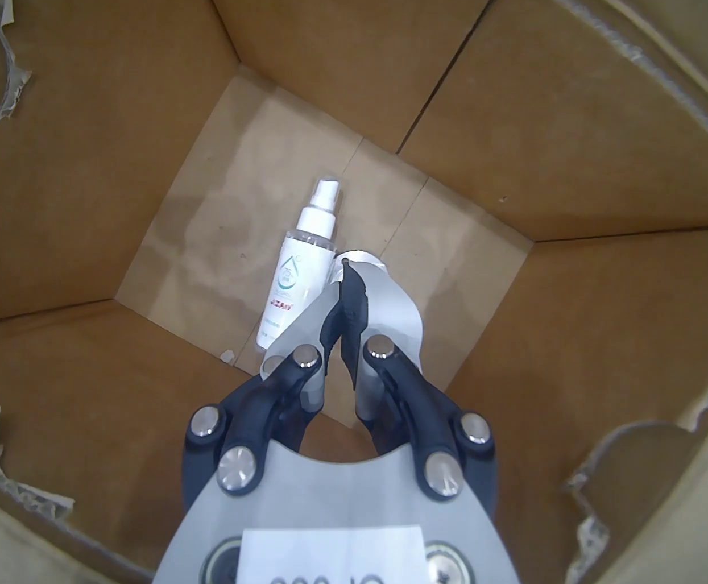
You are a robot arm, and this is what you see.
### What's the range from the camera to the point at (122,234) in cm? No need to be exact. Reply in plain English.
About 19 centimeters.

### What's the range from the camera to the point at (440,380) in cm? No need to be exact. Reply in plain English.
About 24 centimeters.

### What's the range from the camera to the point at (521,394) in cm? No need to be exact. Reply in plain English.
About 17 centimeters.

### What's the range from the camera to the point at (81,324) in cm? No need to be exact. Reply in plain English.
About 17 centimeters.

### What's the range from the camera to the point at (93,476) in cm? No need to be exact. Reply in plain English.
About 10 centimeters.

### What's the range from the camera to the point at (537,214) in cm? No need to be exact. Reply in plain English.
About 19 centimeters.

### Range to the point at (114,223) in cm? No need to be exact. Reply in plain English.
Depth: 18 centimeters.

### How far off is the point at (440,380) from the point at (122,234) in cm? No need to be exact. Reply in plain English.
It comes to 28 centimeters.

